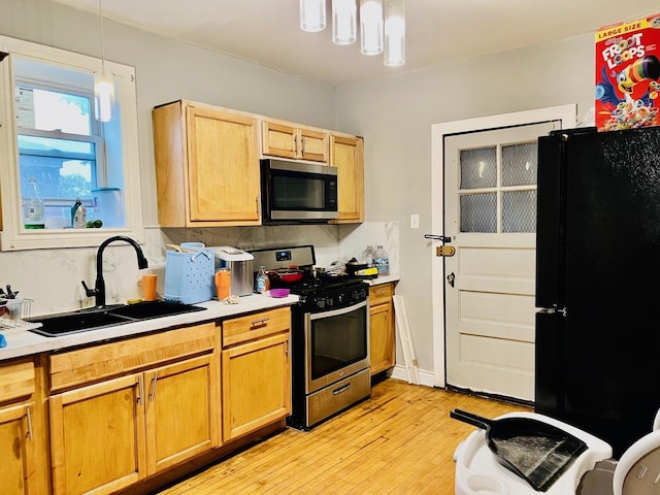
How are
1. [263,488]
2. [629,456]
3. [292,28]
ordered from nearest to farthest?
[629,456]
[263,488]
[292,28]

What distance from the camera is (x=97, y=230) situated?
2744 mm

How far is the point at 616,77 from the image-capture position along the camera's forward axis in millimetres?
1570

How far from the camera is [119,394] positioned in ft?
7.36

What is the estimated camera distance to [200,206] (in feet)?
9.52

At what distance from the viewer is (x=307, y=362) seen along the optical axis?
3111 mm

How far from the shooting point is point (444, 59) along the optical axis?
3.63 metres

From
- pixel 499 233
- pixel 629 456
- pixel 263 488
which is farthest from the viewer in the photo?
pixel 499 233

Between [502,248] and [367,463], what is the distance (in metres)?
1.76

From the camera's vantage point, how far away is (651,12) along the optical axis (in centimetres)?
278

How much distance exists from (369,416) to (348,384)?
0.26 metres

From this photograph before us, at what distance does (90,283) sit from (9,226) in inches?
19.3

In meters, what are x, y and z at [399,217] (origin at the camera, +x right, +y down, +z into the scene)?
(0.57, -0.25, 4.03)

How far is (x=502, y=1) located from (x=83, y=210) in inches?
101

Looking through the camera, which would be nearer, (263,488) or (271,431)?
(263,488)

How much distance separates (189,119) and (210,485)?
201 cm

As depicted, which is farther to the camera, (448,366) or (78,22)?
(448,366)

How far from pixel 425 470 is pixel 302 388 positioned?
2.94 feet

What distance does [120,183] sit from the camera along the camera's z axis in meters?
2.90

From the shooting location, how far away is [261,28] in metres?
2.96

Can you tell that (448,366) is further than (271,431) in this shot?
Yes

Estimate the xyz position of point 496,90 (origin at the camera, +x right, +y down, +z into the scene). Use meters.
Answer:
(1.20, -1.13, 3.50)

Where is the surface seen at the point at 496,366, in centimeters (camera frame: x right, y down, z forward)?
(123, 88, 360)
